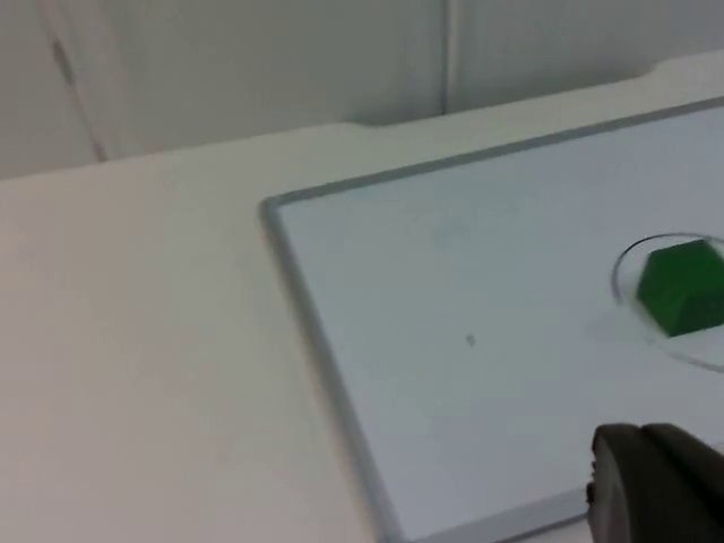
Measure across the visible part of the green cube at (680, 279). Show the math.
Actual size ~ 6.6 cm
Opposite edges: (673, 247), (692, 332)
Size in pixels = sqrt((692 - 673)**2 + (332 - 247)**2) = 87 px
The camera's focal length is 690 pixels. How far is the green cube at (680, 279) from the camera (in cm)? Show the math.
Distance from the camera = focal length * actual size / size in pixels = 690 * 6.6 / 87 = 52.3 cm
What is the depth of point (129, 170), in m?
0.727
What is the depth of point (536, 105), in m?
0.808
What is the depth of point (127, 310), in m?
0.575
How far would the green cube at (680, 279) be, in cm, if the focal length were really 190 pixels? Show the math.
Distance from the camera = focal length * actual size / size in pixels = 190 * 6.6 / 87 = 14.4 cm
